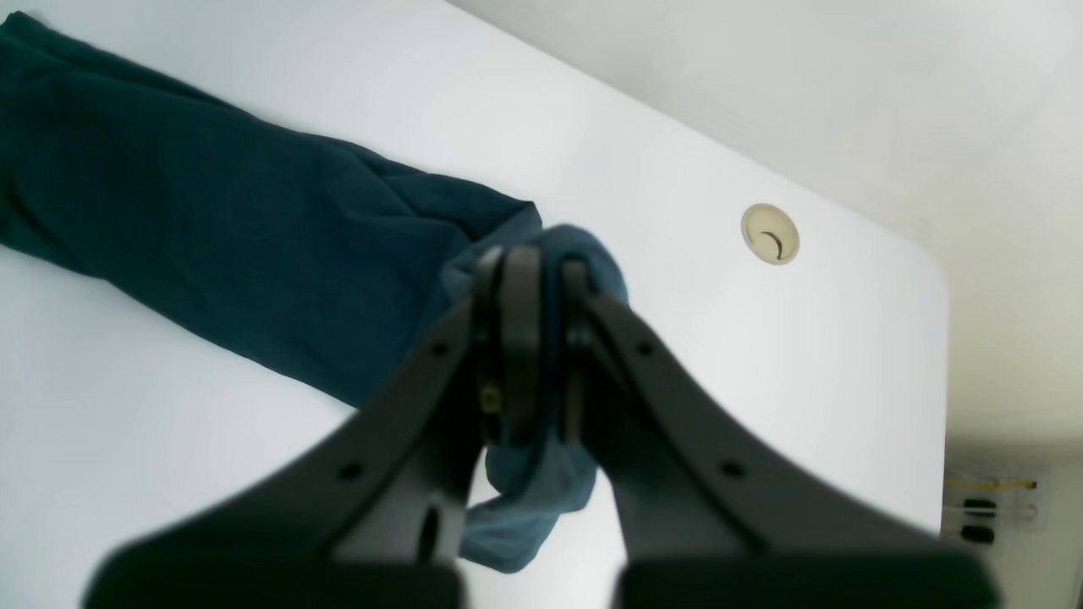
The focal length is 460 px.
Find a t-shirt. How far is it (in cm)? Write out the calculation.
Location: (212, 237)
Edges: (241, 354), (322, 137)
Span in pixels = √((322 − 241)² + (354 − 137)²) = 232 px
Actual span ≈ 17.7 cm
Depth = focal length × actual span / span in pixels = 460 × 17.7 / 232 = 35.1 cm
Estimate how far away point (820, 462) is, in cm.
41.2
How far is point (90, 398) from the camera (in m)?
0.29
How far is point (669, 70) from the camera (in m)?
0.48
